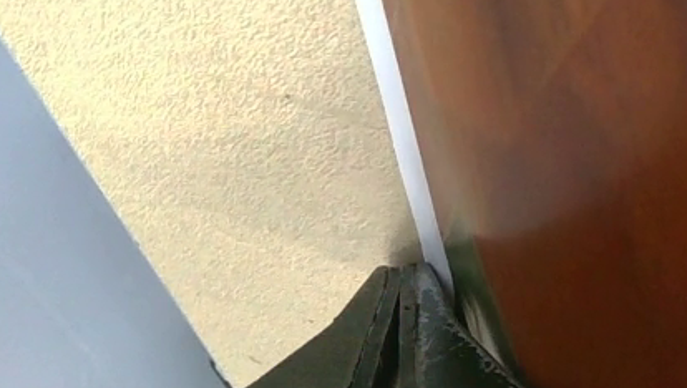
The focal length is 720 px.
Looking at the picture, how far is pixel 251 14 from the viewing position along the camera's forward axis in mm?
120

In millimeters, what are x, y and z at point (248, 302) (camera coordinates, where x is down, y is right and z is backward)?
(27, -23, -188)

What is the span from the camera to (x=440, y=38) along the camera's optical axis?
0.108m

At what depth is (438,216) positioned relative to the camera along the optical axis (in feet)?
0.439

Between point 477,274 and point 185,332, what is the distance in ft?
0.525

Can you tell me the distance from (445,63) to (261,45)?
33 mm

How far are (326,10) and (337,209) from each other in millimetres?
47

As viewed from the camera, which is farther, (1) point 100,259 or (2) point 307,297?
(1) point 100,259

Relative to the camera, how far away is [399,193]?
13.6 centimetres

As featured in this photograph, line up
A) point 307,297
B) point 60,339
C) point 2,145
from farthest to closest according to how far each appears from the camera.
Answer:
point 60,339 > point 2,145 > point 307,297

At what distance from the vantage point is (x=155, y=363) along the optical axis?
0.875 ft

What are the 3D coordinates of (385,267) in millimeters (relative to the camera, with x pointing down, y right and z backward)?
(15, 9, -143)

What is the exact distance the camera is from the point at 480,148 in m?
0.117

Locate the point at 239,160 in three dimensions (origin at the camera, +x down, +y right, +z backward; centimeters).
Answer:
(-0.7, -2.0, -14.8)

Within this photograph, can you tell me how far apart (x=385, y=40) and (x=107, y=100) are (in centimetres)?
6.7

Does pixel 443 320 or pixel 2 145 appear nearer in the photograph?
pixel 443 320

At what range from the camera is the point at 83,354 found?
243 mm

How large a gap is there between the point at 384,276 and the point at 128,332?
5.75 inches

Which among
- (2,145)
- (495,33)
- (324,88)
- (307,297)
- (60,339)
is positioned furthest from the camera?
(60,339)

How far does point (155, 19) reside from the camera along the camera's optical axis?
130 mm

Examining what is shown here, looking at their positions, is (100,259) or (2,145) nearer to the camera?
(2,145)

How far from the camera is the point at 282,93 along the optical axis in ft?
0.428
